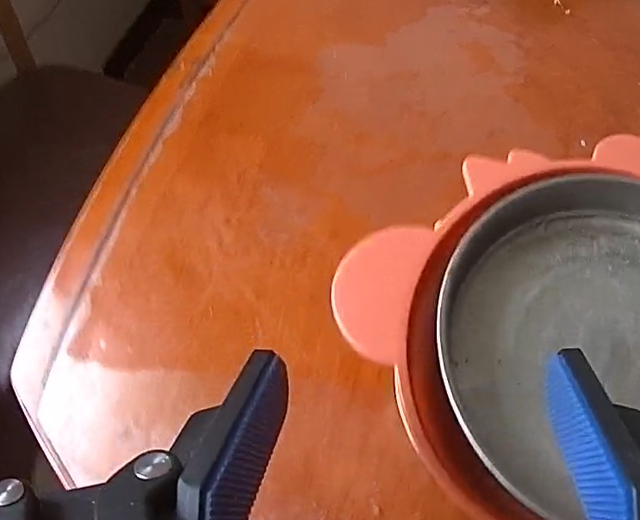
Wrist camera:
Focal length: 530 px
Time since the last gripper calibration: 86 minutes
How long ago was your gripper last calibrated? My gripper was last calibrated 86 minutes ago.
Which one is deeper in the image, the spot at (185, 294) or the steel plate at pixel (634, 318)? spot at (185, 294)
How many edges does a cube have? Twelve edges
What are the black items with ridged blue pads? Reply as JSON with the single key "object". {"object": "gripper fingers"}
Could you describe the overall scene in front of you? I'm looking down at a glossy orange-brown wooden table with a worn finish. On the right, a round grey metal container sits within a coral-coloured item that has rounded and scalloped tabs around its rim. My two gripper fingers reach in from the bottom, and a dark chair stands beyond the table's edge on the left.
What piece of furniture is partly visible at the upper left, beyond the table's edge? A dark chair
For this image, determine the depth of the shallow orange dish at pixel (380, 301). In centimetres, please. 16.0
